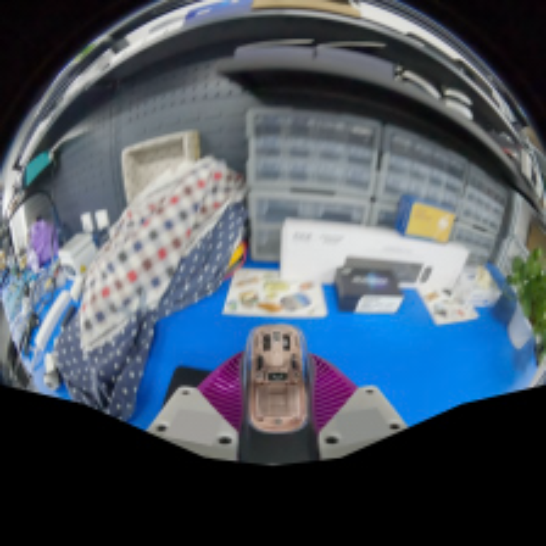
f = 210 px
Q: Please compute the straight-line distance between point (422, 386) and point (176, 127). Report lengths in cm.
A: Around 89.9 centimeters, point to point.
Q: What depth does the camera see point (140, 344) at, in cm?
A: Approximately 32.1 centimeters.
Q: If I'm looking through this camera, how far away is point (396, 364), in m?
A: That's 0.319 meters.
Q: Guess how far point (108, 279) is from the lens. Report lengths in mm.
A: I'd say 311 millimeters.
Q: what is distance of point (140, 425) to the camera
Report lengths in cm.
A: The depth is 21.3 centimeters.
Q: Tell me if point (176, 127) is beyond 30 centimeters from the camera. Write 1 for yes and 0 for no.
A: 1
